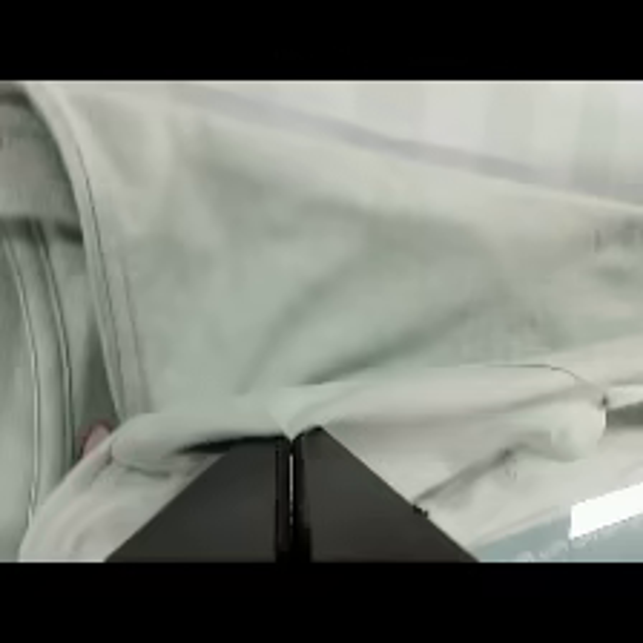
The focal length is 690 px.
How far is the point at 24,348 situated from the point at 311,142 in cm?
12.6

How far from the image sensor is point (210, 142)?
23.3 cm

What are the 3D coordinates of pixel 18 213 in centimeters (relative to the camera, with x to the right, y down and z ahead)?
(-8.2, -3.5, 20.1)

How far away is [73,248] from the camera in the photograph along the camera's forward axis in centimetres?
21.1

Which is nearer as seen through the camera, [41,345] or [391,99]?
[41,345]

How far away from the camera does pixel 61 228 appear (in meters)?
0.209

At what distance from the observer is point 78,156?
207 mm

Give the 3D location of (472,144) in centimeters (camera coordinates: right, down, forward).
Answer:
(7.8, -8.5, 31.4)

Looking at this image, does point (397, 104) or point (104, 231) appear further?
point (397, 104)

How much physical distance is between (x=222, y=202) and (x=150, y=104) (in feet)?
0.129

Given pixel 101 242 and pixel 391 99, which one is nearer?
pixel 101 242

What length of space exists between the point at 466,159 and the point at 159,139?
0.495 feet

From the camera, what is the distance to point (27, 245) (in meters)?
0.205

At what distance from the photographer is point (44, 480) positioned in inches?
8.41

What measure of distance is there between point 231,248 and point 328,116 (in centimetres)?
6.6

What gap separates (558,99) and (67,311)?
26.6 cm

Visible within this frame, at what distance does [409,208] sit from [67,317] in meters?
0.142

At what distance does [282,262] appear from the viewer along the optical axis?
25.4cm

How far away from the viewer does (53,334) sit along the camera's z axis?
0.693ft

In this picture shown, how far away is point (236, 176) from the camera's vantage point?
0.239m

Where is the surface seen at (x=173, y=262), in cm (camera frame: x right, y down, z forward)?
(-4.2, -2.3, 22.9)
